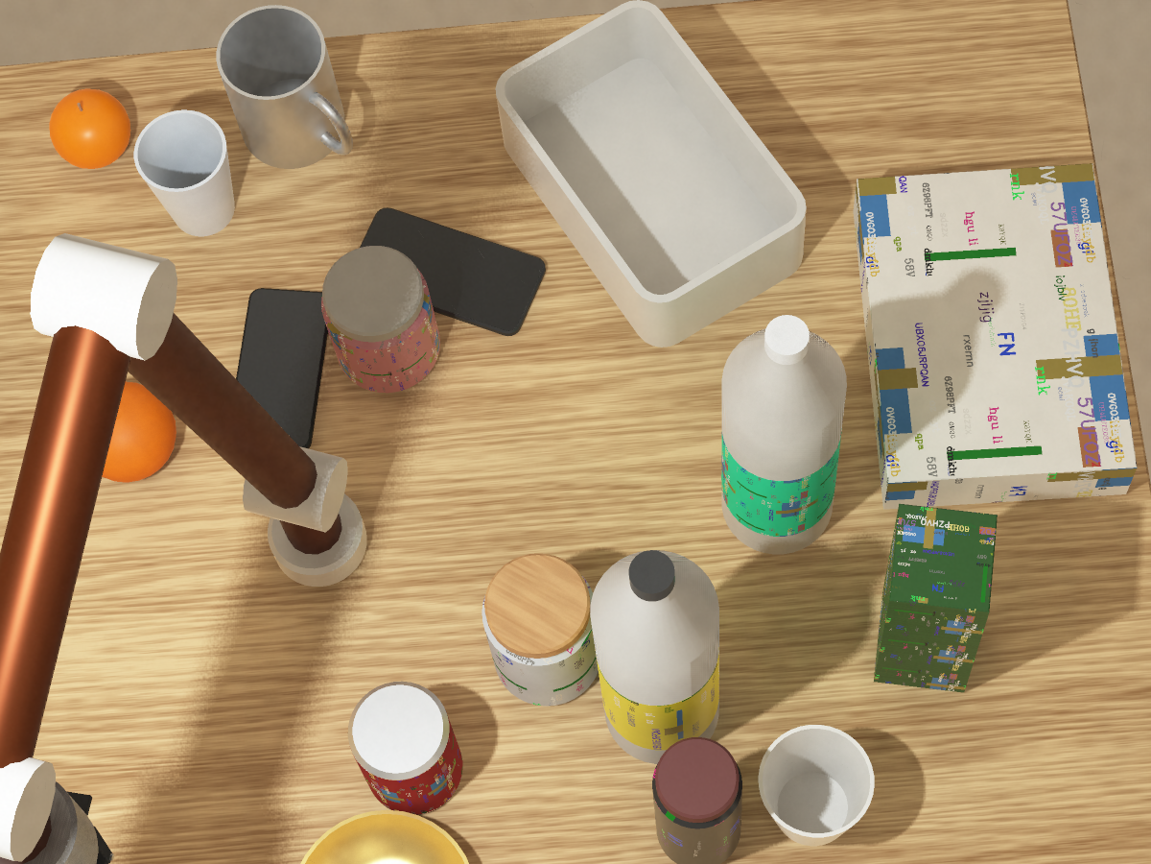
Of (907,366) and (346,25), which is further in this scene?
(346,25)

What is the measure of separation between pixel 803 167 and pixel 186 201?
1.682 feet

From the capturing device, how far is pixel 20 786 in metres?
1.337

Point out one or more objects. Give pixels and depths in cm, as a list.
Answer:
- can (406, 747): 177.4 cm
- mug (278, 67): 210.2 cm

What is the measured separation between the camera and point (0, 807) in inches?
52.50

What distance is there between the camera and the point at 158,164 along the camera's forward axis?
2034 millimetres

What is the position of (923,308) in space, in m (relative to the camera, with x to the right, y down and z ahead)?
(0.275, -0.097, 1.945)

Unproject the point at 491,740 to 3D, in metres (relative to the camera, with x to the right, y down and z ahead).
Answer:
(-0.064, 0.236, 1.886)

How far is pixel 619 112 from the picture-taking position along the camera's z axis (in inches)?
82.35

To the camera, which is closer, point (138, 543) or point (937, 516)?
point (937, 516)

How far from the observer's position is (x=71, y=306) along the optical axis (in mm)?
1334

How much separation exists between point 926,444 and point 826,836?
325mm

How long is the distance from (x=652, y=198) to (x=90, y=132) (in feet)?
1.547

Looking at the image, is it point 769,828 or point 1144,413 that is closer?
point 769,828

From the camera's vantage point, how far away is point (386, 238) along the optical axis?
2.051 meters

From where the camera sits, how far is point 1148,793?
6.046 feet

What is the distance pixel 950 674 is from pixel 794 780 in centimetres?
14.2

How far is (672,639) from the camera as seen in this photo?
1.641 meters
